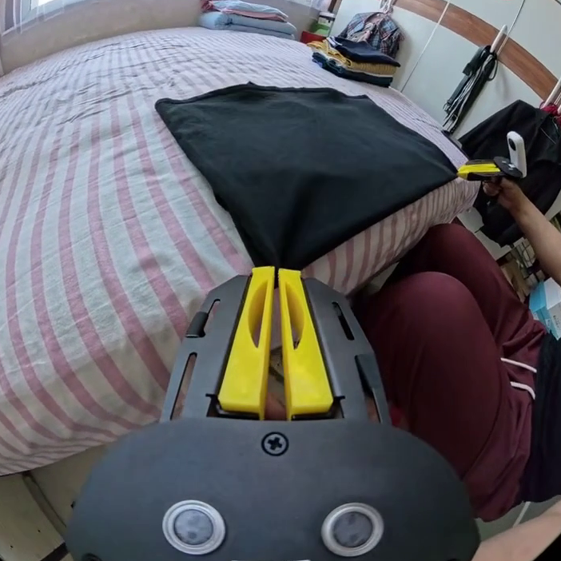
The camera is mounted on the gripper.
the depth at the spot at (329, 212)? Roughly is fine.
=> about 25 cm
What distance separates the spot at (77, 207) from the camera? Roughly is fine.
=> about 17 cm
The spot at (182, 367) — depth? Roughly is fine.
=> about 7 cm
